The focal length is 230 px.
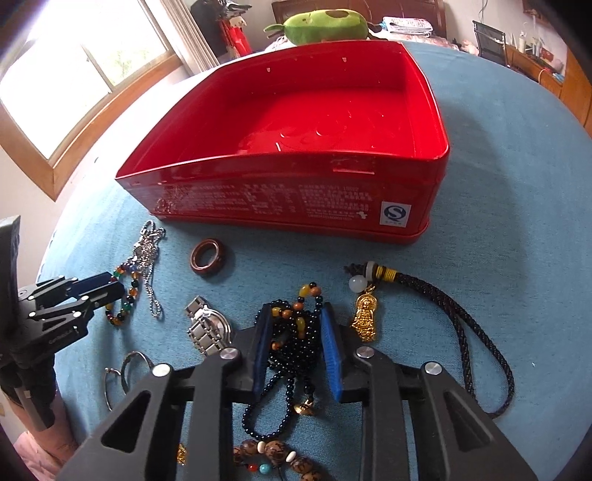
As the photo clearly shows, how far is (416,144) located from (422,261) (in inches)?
4.16

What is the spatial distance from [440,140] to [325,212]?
71 mm

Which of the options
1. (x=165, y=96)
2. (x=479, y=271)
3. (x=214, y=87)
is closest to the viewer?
(x=479, y=271)

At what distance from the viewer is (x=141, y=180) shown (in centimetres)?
13.7

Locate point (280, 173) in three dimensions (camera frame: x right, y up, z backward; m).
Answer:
(-0.007, 0.037, -0.101)

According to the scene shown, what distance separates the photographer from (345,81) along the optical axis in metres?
0.220

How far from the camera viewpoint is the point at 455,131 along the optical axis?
15.6cm

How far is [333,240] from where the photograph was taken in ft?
0.462

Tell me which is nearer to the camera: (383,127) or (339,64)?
(383,127)

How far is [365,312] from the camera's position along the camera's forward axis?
114mm

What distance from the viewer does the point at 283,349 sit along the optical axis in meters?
0.116

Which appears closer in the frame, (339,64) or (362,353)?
(362,353)

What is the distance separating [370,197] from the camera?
0.326 ft

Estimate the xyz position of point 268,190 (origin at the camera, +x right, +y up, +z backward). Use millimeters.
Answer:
(-15, 32, -116)

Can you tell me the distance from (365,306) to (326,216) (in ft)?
0.174

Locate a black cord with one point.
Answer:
(451, 308)

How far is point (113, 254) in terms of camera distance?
20.0cm

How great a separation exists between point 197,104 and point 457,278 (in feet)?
1.033
